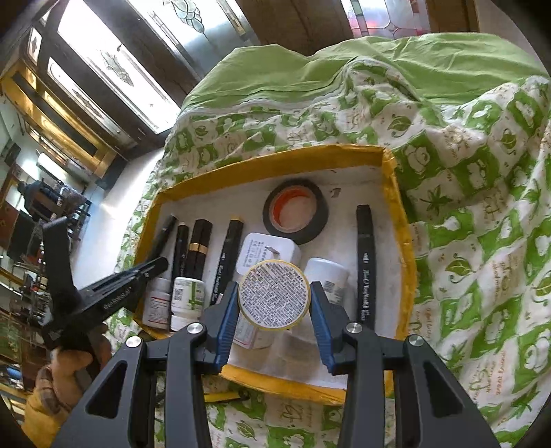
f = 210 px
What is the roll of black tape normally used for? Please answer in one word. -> Sticking
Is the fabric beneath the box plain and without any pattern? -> No, it is patterned.
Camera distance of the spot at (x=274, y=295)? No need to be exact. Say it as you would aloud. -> four inches
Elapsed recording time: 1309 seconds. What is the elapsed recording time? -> The elapsed recording time is 1309 seconds.
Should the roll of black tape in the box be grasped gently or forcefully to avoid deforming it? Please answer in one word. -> Gently
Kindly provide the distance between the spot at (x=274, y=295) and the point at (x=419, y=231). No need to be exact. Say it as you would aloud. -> five inches
